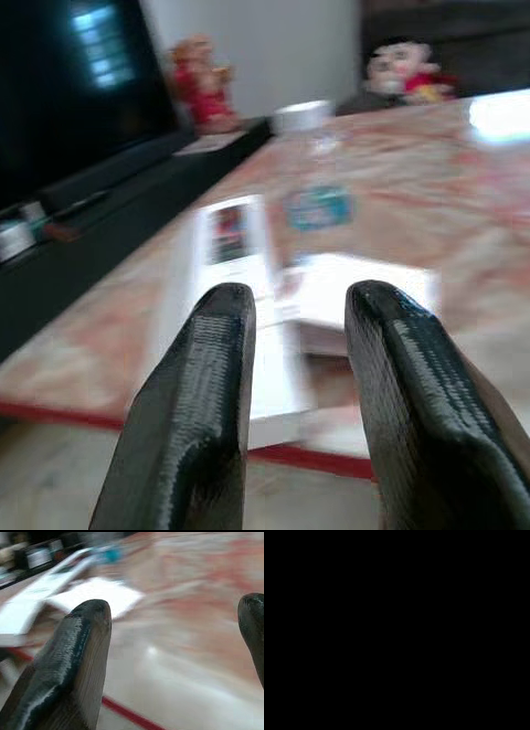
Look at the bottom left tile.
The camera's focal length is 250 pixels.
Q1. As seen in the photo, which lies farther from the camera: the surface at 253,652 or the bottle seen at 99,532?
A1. the bottle seen at 99,532

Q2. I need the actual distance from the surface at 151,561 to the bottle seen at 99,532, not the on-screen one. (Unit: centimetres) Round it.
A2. ~16 cm

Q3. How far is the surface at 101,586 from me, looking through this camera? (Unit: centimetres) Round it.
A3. ~39 cm

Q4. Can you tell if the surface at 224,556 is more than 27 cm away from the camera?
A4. yes

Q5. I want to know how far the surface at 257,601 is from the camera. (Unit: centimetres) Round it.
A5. ~8 cm

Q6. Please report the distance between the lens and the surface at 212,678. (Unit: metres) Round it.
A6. ~0.21 m

